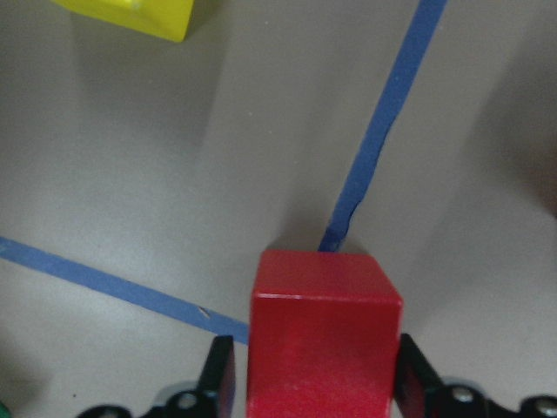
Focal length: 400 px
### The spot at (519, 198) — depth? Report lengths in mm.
Close to 170 mm.

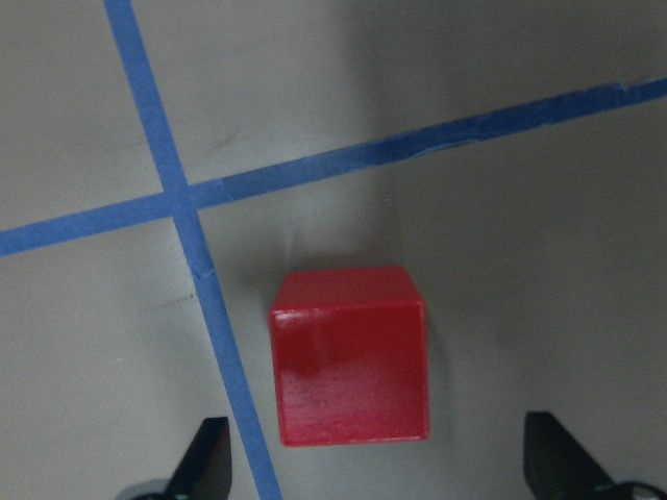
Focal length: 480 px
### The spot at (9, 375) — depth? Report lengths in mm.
Close to 205 mm.

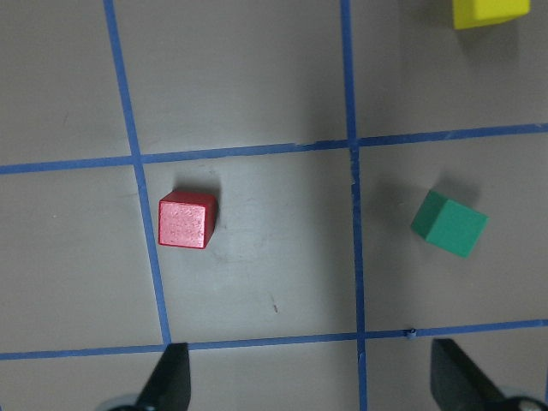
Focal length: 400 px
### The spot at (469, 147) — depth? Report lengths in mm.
Close to 433 mm.

